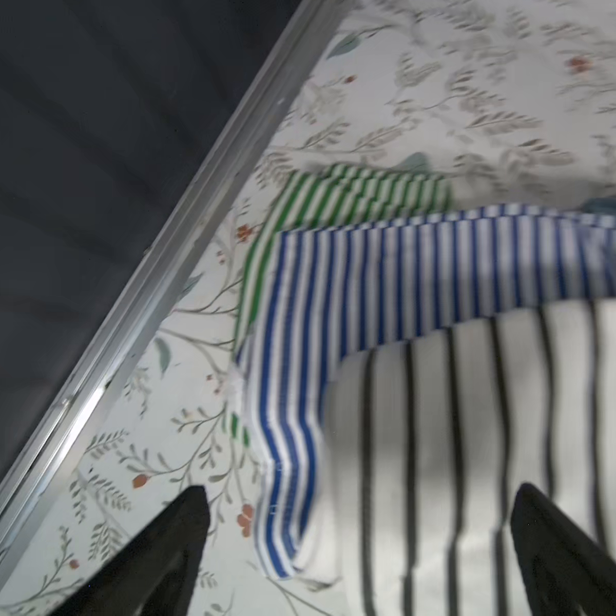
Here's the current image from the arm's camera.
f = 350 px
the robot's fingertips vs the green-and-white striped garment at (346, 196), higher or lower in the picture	lower
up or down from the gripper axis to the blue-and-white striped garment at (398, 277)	up
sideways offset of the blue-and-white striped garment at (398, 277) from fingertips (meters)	0.021 to the right
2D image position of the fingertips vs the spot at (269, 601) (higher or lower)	higher
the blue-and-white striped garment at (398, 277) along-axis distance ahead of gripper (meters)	0.103
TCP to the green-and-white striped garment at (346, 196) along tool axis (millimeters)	168
